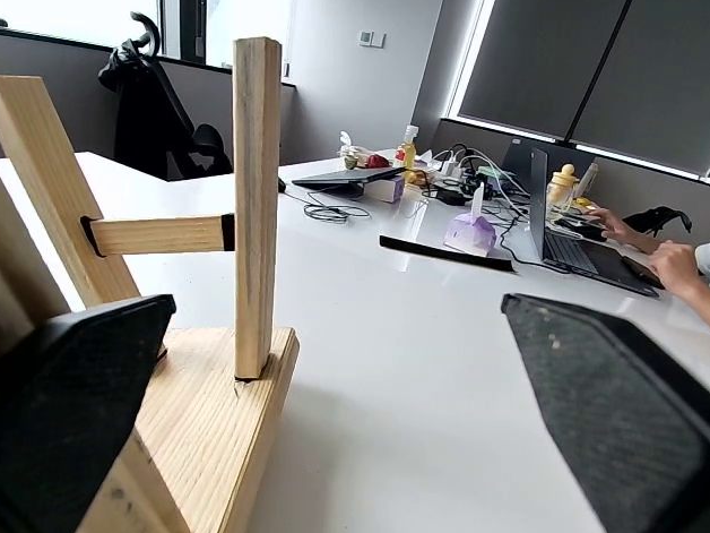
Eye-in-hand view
How far back from the lens is the spot at pixel [582, 427]? Give it in centimetres.
6.3
Which is closest to the camera between the spot at pixel [483, 223] and the spot at pixel [263, 316]?
spot at pixel [263, 316]
Answer this for the image: the spot at pixel [254, 426] closer to the camera than the spot at pixel [555, 396]?
nope
How far is the spot at pixel [263, 316] away from the spot at pixel [582, 427]? Give it in centimetres.
14.7
